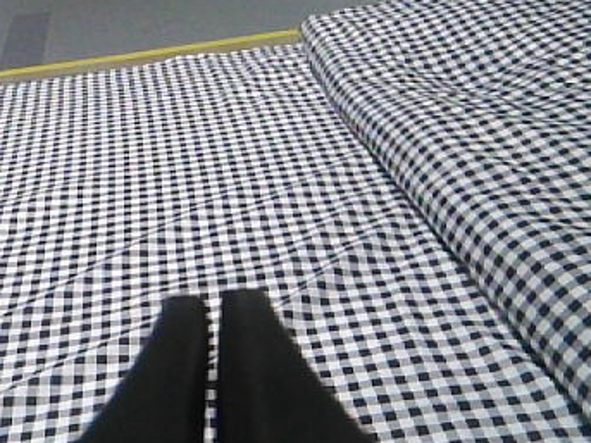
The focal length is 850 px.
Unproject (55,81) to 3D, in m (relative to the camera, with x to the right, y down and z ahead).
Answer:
(-0.427, -0.248, 1.480)

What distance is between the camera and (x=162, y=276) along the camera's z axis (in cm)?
93.0

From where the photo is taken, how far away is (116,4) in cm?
364.3

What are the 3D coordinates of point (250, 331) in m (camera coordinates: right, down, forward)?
(-0.006, 0.013, 0.106)

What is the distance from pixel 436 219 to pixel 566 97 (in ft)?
0.88

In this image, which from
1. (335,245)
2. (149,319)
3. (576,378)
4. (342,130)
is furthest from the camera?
(342,130)

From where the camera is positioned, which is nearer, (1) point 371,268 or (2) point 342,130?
(1) point 371,268

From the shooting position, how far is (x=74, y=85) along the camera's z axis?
1456mm

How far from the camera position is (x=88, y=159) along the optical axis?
119.1 centimetres

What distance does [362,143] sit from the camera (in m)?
1.17

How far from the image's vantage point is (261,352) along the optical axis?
0.326 feet

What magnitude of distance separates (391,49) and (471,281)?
0.54 m

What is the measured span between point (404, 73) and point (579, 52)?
23.3 centimetres

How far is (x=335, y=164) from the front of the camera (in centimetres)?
112.4

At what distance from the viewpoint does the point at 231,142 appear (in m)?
1.21

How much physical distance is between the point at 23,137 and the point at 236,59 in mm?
415

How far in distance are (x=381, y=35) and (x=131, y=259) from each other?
61.5 cm

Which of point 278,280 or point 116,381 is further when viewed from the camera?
point 278,280

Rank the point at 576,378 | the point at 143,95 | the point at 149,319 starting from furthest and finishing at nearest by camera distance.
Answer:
1. the point at 143,95
2. the point at 149,319
3. the point at 576,378

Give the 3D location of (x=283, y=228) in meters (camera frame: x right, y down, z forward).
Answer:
(-0.014, 0.008, 0.998)

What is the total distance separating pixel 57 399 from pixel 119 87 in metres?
0.76

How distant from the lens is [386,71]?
1.25m

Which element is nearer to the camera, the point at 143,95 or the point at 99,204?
the point at 99,204
